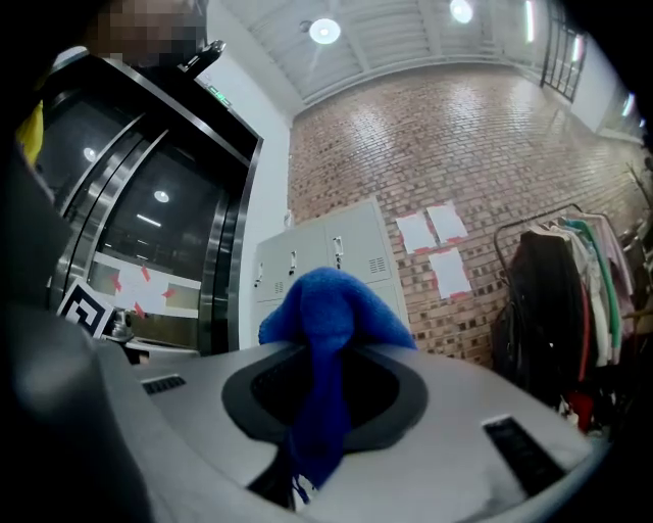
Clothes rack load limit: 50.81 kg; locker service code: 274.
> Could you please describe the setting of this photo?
It is an indoor room with a brick wall, glass doors and a rack of clothes.
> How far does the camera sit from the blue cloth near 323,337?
8.6 cm
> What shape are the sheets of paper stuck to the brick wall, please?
The sheets of paper are roughly rectangular.
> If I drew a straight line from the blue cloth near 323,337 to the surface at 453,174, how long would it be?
154.7 cm
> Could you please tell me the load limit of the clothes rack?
50.81 kg
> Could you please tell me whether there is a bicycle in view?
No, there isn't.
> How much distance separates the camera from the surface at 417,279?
92.3 cm
